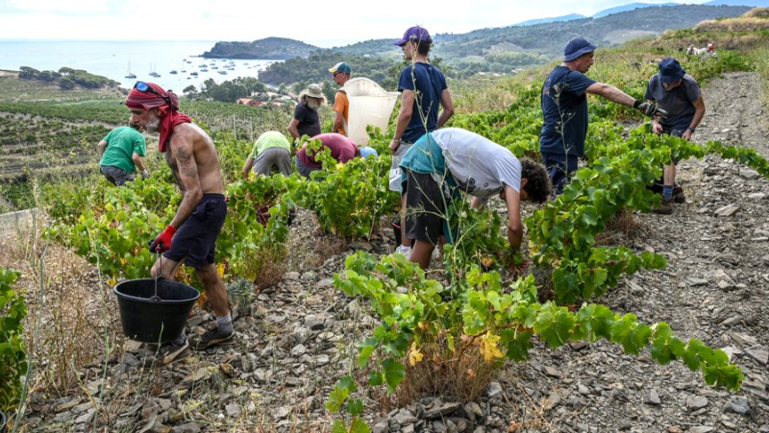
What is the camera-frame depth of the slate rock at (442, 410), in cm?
262.7
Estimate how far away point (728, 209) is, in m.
5.309
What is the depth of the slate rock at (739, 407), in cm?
274.2
